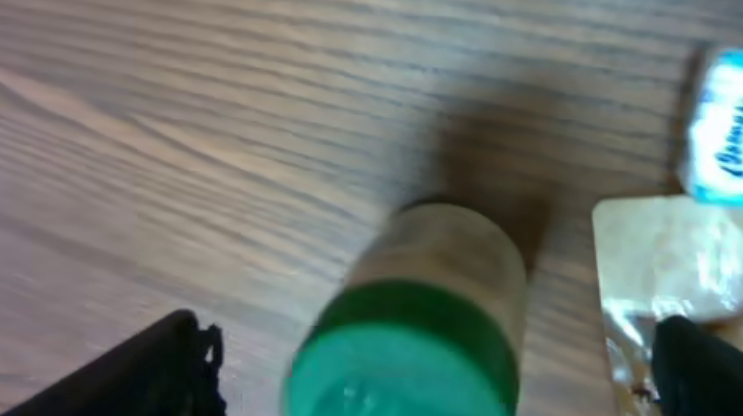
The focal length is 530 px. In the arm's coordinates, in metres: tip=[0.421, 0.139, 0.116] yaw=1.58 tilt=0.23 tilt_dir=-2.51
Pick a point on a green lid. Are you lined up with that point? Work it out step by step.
Green lid: at (402, 371)
Spot straight below the gripper: (483, 166)
Gap right in the picture ≈ -0.011 m
Gap up in the picture ≈ -0.021 m
Picture right, in the arm's axes = (cos(yaw), sin(yaw)) = (cos(1.58), sin(1.58)) = (-0.009, 1.000)
Picture up, in the arm's axes = (-sin(yaw), cos(yaw)) = (-1.000, -0.009)
Move = gap right · picture right + gap up · picture up = -0.011 · (-0.009, 1.000) + (-0.021) · (-1.000, -0.009) = (0.021, -0.011) m
Goal = tip + move = (0.421, 0.139) + (0.021, -0.011) = (0.442, 0.128) m
Length of the move = √(0.021² + (-0.011)²) = 0.024 m
Lined up (within 0.02 m)? 0.024 ≥ 0.02, so no
